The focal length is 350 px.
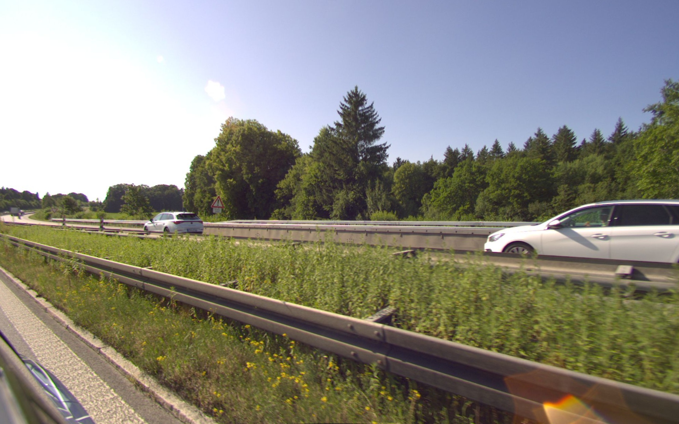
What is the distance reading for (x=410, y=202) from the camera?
35.3 metres

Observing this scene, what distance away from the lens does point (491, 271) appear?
8.10 ft

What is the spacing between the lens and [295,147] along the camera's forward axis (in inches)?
2855

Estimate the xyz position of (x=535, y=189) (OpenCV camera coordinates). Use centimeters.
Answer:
(3872, -394, 6784)

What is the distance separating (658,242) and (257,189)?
5853 cm

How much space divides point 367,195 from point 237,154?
35.7 m

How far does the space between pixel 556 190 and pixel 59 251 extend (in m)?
76.3

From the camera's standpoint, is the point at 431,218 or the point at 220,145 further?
the point at 220,145

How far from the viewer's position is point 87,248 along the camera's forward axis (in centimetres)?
733

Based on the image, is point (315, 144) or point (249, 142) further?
point (249, 142)

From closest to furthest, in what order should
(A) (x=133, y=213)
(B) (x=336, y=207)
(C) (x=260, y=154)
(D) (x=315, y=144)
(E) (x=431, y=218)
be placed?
(E) (x=431, y=218), (B) (x=336, y=207), (D) (x=315, y=144), (A) (x=133, y=213), (C) (x=260, y=154)

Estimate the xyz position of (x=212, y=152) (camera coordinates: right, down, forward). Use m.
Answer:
(-23.50, -10.84, 67.82)

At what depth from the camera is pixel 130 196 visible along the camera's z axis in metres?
56.8

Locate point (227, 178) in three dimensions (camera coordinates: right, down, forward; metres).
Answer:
(-19.87, -5.81, 65.64)

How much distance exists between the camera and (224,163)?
65.1 meters

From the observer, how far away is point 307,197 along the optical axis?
142ft

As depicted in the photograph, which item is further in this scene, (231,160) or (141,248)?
(231,160)

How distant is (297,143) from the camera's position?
7371 centimetres

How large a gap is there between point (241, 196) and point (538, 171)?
59229 mm

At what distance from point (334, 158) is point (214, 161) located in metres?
36.8

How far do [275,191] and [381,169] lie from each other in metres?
24.8

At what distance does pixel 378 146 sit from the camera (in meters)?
42.3

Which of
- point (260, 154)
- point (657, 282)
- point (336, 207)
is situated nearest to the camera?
point (657, 282)
